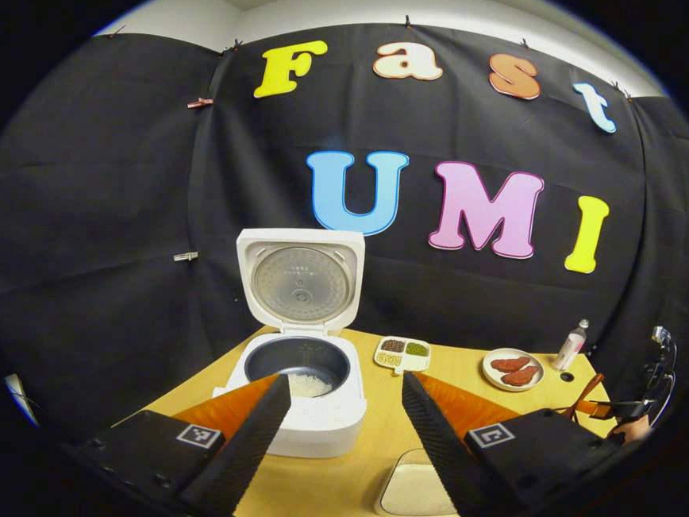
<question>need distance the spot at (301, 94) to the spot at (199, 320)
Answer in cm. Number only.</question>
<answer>111.7</answer>
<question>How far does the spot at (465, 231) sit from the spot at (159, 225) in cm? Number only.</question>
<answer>107.0</answer>
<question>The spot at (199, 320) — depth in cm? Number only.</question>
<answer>96.7</answer>
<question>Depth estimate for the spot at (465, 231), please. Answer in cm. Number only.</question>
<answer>70.8</answer>
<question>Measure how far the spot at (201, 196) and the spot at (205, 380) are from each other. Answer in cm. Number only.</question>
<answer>77.4</answer>
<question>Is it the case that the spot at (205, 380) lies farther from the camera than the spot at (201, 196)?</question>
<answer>No</answer>
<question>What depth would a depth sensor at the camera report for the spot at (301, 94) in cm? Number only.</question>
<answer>71.5</answer>
